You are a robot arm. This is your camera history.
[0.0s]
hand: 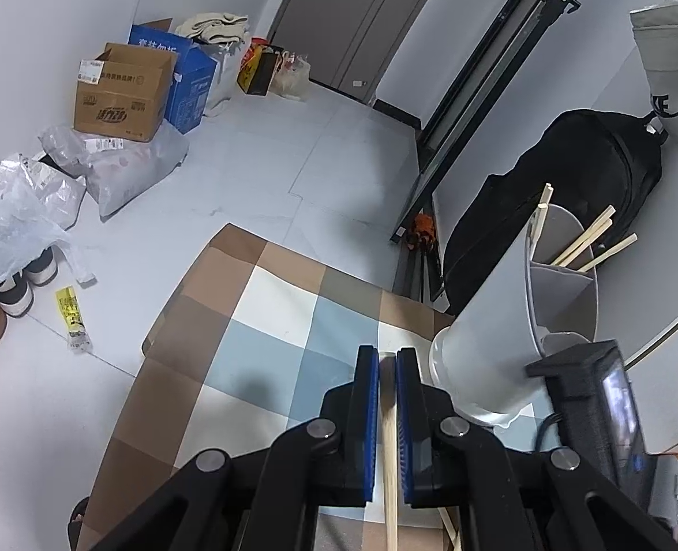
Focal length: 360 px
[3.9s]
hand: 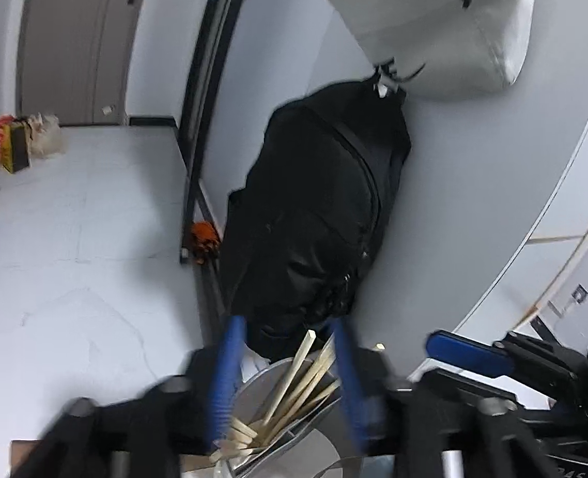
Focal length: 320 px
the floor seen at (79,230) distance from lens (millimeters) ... 1014
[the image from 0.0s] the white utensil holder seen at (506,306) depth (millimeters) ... 230
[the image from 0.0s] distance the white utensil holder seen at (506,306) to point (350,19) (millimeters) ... 2332
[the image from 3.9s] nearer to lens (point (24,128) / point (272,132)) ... point (272,132)
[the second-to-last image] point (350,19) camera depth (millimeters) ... 1860
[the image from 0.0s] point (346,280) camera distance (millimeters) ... 353
